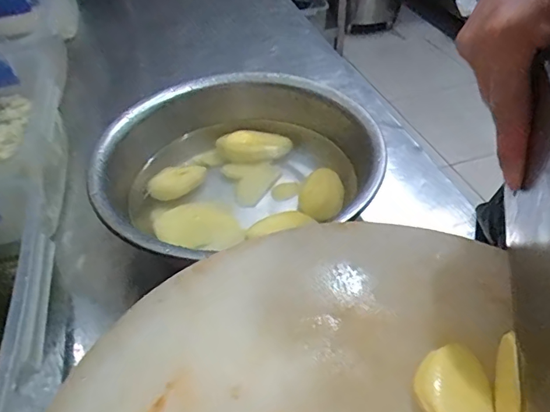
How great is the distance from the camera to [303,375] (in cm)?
26.3

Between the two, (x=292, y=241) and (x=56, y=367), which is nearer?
(x=292, y=241)

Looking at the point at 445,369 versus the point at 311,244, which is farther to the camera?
the point at 311,244

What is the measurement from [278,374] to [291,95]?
1.273 feet

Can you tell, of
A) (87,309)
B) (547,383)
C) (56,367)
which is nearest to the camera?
(547,383)

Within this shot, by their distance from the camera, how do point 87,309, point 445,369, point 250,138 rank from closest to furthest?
point 445,369
point 87,309
point 250,138

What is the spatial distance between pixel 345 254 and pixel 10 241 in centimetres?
32.6

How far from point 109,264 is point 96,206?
13.2 cm

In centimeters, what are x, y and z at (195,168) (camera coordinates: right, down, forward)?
(-9.9, -4.7, 56.4)

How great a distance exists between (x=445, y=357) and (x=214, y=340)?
0.137 m

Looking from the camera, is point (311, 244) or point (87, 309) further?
point (87, 309)

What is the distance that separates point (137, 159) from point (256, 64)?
354 millimetres

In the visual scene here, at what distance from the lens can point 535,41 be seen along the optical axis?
0.766 feet

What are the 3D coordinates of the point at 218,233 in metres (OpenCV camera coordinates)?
(-0.060, 0.029, 0.488)

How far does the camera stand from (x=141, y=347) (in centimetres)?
28.4

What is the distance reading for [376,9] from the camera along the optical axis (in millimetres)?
2679

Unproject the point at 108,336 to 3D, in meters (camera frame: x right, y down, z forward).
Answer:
(-0.106, 0.083, 0.288)

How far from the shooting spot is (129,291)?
49.8cm

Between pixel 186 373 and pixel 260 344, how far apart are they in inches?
1.86

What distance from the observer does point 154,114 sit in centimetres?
56.5

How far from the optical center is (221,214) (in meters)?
0.510

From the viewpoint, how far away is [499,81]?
0.798 feet

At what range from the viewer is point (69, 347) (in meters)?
0.431
